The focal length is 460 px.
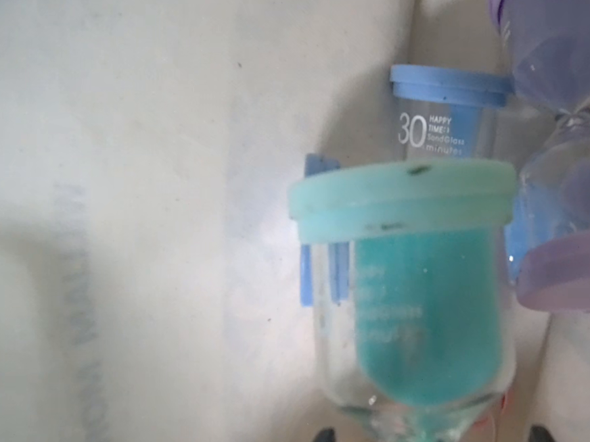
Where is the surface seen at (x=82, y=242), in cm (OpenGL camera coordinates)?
(-4.4, -0.4, -11.8)

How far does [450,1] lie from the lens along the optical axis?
0.484 feet

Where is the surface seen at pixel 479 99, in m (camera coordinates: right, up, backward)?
(0.058, 0.036, -0.133)

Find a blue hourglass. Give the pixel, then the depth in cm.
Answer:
(445, 102), 13.7 cm

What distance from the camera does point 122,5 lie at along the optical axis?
0.346 feet

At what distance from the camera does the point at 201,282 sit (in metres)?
0.135

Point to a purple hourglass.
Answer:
[566, 40]

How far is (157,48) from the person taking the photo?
112 millimetres

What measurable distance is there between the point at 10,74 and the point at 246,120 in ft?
0.156

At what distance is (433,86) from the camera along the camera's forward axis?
13.6cm

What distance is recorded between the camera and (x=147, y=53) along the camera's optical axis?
0.111 m

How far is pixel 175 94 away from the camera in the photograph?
0.117 meters

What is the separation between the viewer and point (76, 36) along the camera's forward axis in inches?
4.13
